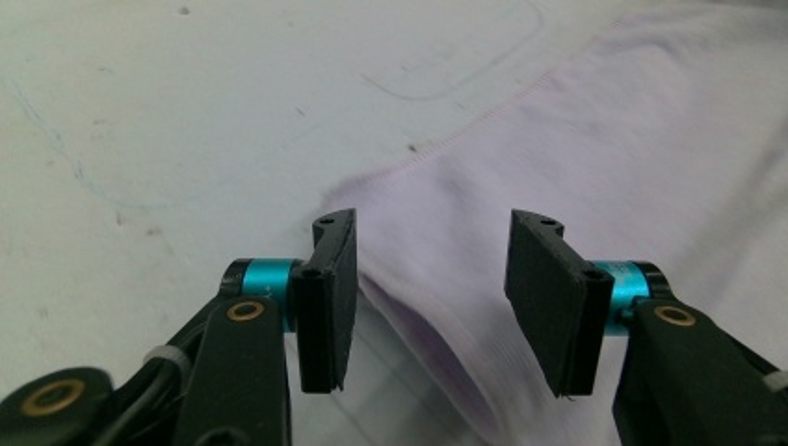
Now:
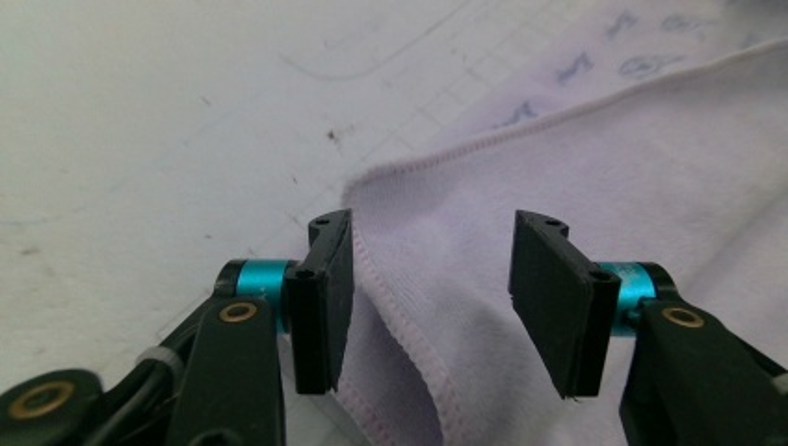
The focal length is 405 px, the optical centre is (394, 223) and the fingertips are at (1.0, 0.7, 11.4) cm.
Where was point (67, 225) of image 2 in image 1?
[184, 211]
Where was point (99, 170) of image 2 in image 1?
[210, 165]
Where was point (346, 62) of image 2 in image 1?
[422, 85]
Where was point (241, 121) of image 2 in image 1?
[332, 130]
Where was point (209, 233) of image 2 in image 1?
[304, 225]
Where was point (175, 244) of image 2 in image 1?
[276, 233]
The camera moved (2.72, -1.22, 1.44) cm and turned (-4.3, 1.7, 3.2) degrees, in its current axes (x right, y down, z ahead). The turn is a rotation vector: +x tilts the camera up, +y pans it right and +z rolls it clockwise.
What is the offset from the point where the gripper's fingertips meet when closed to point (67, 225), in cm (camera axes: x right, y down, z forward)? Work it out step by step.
Match in image 1: (184, 211)
Lens distortion: small
With the camera's turn undone = (184, 211) rotated by (4.3, -1.7, -3.2) degrees = (166, 192)
Disparity in x = 166 - 67 = 99 px
Pixels from centre = 166 - 394 = -228 px
Depth = (focal length * move right - pixels from centre * move ahead) / disparity = (405 * 2.72 - (-228) * 1.44) / 99 = (1101.6 - (-328.32)) / 99 = 1429.92 / 99 = 14.4 cm
Right of the camera: about -11.8 cm
Down from the camera: about 0.1 cm
Offset = (right, down, depth) - fingertips = (-11.8, 0.1, 14.4) - (1.0, 0.7, 11.4) = (-12.8, -0.6, 3.0) cm
Between the fingers? no
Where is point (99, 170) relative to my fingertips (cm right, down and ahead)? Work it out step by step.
Match in image 1: (210, 165)
Lens distortion: small
With the camera's turn undone = (210, 165) rotated by (4.3, -1.7, -3.2) degrees = (189, 144)
Disparity in x = 189 - 99 = 90 px
Pixels from centre = 189 - 394 = -205 px
Depth = (focal length * move right - pixels from centre * move ahead) / disparity = (405 * 2.72 - (-205) * 1.44) / 90 = (1101.6 - (-295.2)) / 90 = 1396.8 / 90 = 15.5 cm
Right of the camera = (x - centre x) * depth / focal length = (99 - 394) * 15.5 / 405 = -11.3 cm
Down from the camera = (y - centre y) * depth / focal length = (170 - 223) * 15.5 / 405 = -2.0 cm
Offset = (right, down, depth) - fingertips = (-11.3, -2.0, 15.5) - (1.0, 0.7, 11.4) = (-12.3, -2.7, 4.1) cm
Between the fingers? no
